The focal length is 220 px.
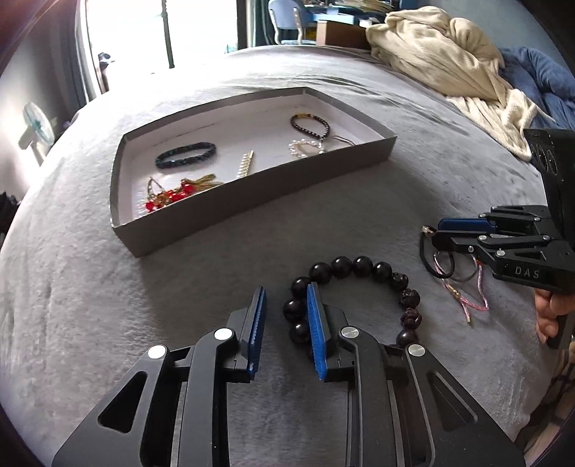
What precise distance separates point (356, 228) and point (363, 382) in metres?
0.135

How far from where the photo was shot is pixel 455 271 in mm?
152

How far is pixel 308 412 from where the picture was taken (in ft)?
0.296

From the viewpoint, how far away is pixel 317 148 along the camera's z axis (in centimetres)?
24.2

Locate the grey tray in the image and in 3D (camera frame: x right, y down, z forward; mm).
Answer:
(252, 201), at (-28, -28, 173)

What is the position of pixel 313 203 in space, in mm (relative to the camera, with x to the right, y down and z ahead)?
(22, -29, 187)

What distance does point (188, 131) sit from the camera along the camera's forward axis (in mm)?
263

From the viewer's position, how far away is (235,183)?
0.487 ft

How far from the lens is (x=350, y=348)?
69mm

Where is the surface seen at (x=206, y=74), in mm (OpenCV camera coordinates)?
(-249, -501, 511)

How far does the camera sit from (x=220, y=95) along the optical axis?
371mm

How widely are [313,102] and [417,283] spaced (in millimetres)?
308

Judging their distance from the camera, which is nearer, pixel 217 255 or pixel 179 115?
pixel 217 255

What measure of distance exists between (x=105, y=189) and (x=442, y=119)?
709 mm

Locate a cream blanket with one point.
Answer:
(449,54)

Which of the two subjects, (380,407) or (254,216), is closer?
(380,407)

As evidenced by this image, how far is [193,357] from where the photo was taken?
2.44 inches

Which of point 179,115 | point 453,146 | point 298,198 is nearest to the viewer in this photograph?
point 298,198

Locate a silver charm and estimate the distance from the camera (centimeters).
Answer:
[426,229], 17.4 centimeters

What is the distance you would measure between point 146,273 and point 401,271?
191 millimetres
